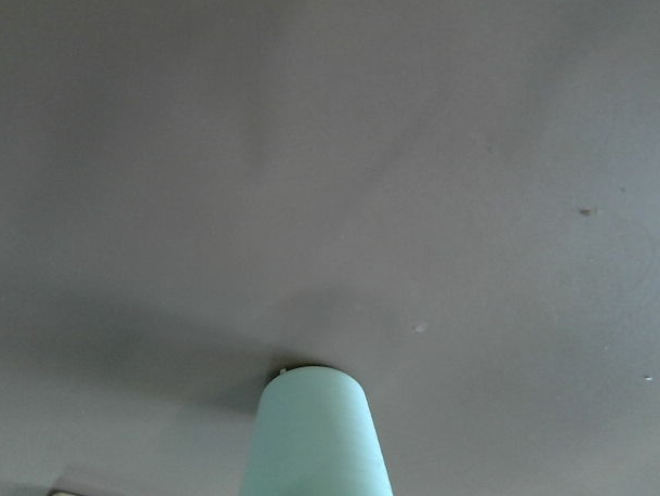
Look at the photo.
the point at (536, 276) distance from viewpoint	23.5 centimeters
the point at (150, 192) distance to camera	19.9 centimeters
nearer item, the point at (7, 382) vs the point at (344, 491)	the point at (344, 491)
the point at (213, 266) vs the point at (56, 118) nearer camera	the point at (56, 118)
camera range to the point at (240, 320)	24.3 centimeters
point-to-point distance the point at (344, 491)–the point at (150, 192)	14.2 centimeters
